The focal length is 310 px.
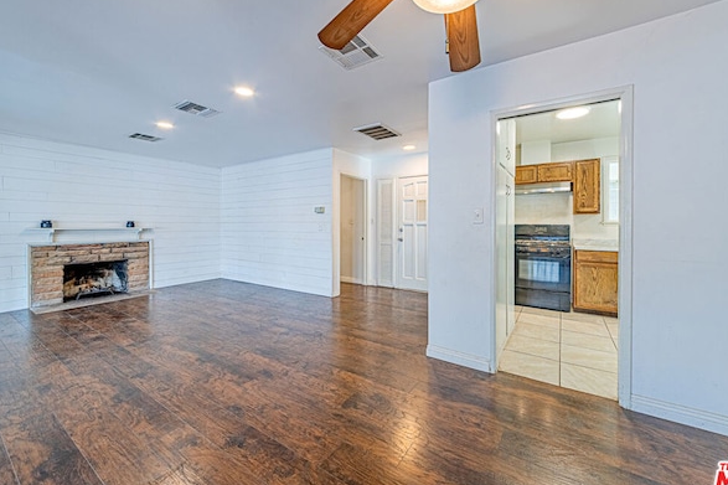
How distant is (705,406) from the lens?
170 cm

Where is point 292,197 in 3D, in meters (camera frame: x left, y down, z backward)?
(1.27, -0.81, -5.57)

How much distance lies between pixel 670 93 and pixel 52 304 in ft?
23.8

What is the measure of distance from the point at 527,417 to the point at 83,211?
6.49 meters

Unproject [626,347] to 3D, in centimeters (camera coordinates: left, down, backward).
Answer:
(-170, 68, -191)

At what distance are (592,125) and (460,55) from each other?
3213 mm

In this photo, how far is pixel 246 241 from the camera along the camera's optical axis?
253 inches

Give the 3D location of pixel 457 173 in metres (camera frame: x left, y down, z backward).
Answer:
(-0.79, -0.58, -2.52)

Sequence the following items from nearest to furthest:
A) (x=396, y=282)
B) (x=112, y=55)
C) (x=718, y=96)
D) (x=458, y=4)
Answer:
1. (x=458, y=4)
2. (x=718, y=96)
3. (x=112, y=55)
4. (x=396, y=282)

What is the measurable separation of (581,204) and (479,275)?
9.12ft

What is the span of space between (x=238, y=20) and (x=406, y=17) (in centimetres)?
103

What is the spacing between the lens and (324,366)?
101 inches

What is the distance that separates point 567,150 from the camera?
4424 mm

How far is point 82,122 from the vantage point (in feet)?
12.6

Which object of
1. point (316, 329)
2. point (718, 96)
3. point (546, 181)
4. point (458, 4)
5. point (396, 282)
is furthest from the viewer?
point (396, 282)

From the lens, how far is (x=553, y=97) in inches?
82.7

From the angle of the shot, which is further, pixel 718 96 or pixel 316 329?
pixel 316 329

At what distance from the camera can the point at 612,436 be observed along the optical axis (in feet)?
5.45

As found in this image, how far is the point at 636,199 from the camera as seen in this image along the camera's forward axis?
186 centimetres

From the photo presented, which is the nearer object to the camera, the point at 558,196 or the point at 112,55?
the point at 112,55

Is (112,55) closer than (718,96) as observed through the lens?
No

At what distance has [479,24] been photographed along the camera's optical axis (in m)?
1.87

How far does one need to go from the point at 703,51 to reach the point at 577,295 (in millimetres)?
2953
